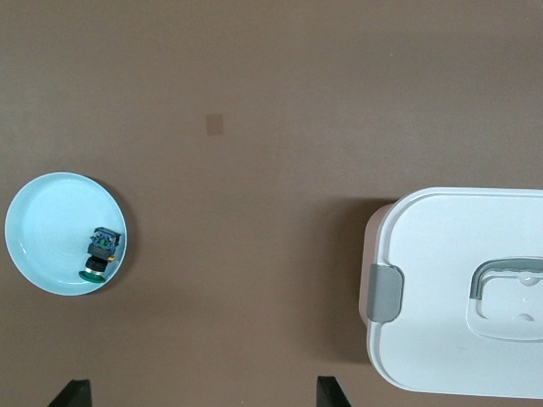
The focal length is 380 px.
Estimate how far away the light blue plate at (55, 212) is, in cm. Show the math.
Actual span ≈ 18.4 cm
Edges: (66, 172), (66, 295)
Span in pixels = 295 − 172 = 123 px
Distance = focal length × actual span / span in pixels = 380 × 18.4 / 123 = 56.8 cm
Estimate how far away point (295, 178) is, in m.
0.56
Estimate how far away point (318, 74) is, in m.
0.54
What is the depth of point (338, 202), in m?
0.56
